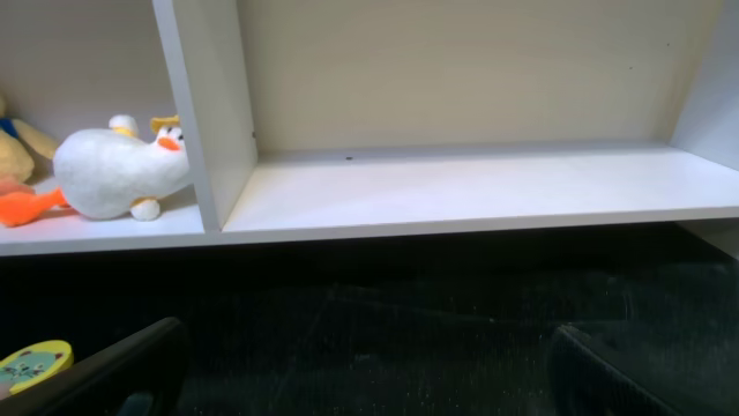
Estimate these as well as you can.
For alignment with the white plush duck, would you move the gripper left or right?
left
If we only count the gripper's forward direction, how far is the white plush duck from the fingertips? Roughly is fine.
20 cm
